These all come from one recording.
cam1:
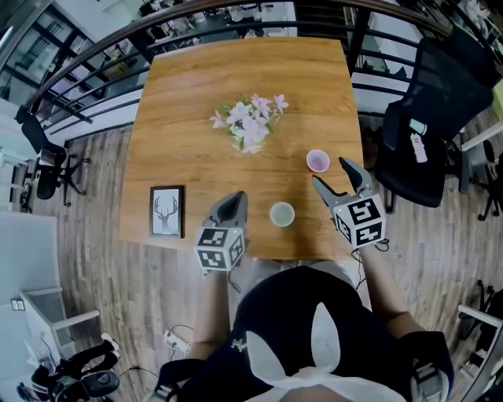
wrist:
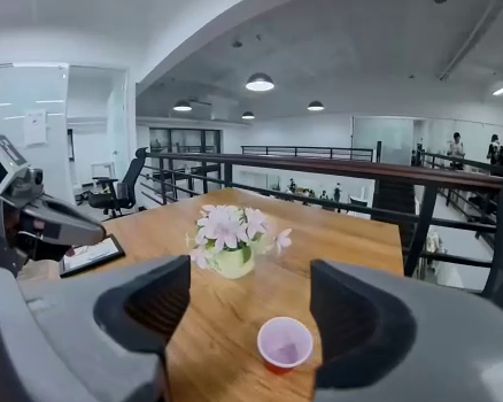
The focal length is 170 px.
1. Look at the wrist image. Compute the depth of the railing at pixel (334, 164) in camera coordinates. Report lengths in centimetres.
The railing at pixel (334, 164) sits about 82.5cm away.
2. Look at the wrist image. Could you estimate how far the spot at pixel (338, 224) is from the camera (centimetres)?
Somewhere near 68.3cm.
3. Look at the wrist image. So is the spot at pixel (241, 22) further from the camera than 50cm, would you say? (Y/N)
Y
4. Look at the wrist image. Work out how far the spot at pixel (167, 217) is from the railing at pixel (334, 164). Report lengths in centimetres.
Straight line: 84.8cm.
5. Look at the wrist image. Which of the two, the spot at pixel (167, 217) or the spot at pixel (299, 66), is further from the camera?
That would be the spot at pixel (299, 66).
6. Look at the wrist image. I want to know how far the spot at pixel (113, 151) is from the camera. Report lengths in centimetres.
About 289.1cm from the camera.
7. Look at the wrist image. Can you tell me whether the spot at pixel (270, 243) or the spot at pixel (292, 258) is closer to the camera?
The spot at pixel (270, 243) is the nearer one.
